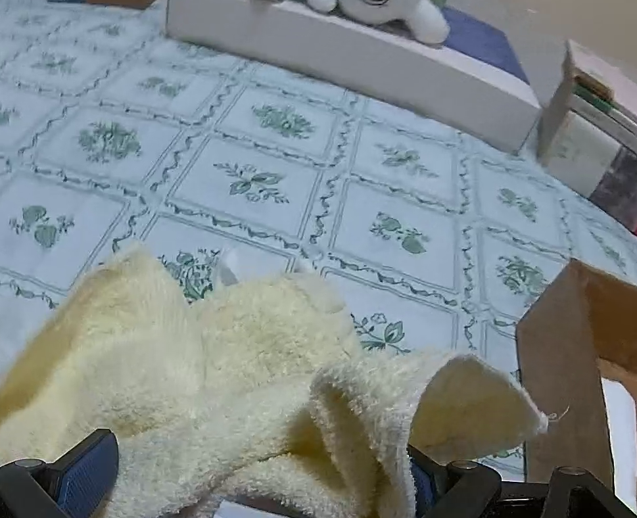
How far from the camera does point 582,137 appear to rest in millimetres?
416

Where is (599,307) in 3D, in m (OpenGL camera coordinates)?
(0.167, -0.022, -0.256)

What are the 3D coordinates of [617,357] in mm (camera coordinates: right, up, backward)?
(204, -58, -282)

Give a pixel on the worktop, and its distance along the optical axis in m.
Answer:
[116, 141], 0.300 m

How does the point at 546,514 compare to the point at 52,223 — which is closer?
the point at 546,514

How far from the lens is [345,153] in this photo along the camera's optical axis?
35.4 cm

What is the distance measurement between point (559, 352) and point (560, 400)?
0.084 ft

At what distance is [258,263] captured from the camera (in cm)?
26.2

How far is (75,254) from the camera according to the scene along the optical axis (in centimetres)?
23.3

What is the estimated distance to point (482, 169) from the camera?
39.0 cm

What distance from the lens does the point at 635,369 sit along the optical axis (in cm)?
28.6

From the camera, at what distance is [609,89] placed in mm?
398

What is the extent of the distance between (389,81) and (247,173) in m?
0.18

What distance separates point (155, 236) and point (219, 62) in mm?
221

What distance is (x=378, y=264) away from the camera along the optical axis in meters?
0.28

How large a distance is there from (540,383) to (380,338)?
9.0cm

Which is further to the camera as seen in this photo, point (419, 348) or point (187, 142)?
point (187, 142)

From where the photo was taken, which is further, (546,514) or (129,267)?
(129,267)
